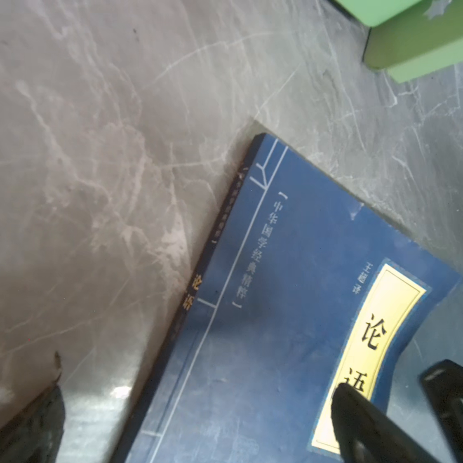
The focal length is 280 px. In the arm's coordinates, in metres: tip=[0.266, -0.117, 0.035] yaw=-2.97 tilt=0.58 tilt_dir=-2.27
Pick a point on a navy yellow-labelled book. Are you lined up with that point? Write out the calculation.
Navy yellow-labelled book: pixel (312, 294)
Where the gripper would land: (183, 376)
Error right in the image ≈ 0.063 m
Error up in the image ≈ 0.025 m
Image right, in the arm's axes = (cos(yaw), sin(yaw)) = (cos(-2.97), sin(-2.97)) = (-0.985, -0.171)
Image up, in the arm's axes = (-sin(yaw), cos(yaw)) = (0.171, -0.985)
Move = error right × image right + error up × image up = 0.063 × (-0.985, -0.171) + 0.025 × (0.171, -0.985) = (-0.058, -0.035) m
New position = tip + move = (0.266, -0.117) + (-0.058, -0.035) = (0.208, -0.152) m
Length of the move = √((-0.058)² + (-0.035)²) = 0.068 m
Lined up (within 0.02 m)? 0.068 ≥ 0.02, so no
